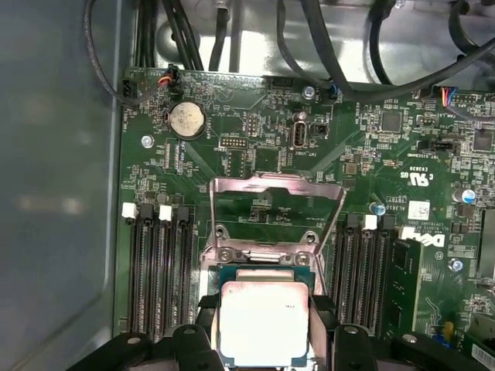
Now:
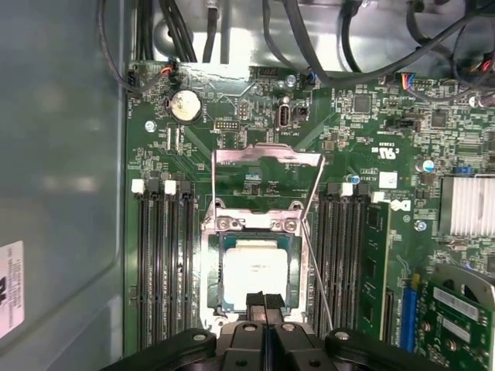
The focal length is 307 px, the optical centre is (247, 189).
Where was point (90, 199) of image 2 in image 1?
[68, 230]
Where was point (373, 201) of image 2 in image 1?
[400, 237]
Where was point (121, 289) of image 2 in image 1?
[110, 321]
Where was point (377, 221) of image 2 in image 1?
[405, 261]
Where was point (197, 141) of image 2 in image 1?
[199, 160]
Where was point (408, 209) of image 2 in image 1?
[442, 244]
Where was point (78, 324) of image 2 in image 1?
out of view
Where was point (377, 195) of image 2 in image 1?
[406, 230]
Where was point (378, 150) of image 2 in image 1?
[408, 175]
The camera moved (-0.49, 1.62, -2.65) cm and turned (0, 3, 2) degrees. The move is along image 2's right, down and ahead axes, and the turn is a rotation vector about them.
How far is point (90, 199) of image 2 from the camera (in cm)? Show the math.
Same point in image 1: (68, 230)
Lens distortion: small
Corrected for the turn = (68, 230) rotated by (0, -3, -2) degrees = (47, 238)
Parallax in x = 47 − 90 = -43 px
Pixels from centre = 47 − 247 = -200 px
Depth = (focal length × move right − pixels from centre × move ahead) ÷ parallax = (307 × (-0.49) − (-200) × (-2.65)) ÷ (-43) = (-150.43 − 530) ÷ (-43) = -680.43 ÷ (-43) = 15.8 cm
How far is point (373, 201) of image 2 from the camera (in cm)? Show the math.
Same point in image 1: (400, 237)
Lens distortion: small
Corrected for the turn = (400, 237) rotated by (0, -3, -2) degrees = (382, 231)
Parallax in y = 231 − 201 = 30 px
Pixels from centre = 231 − 189 = 42 px
Depth = (focal length × move down − pixels from centre × move ahead) ÷ parallax = (307 × 1.62 − 42 × (-2.65)) ÷ 30 = (497.34 − (-111.3)) ÷ 30 = 608.64 ÷ 30 = 20.3 cm
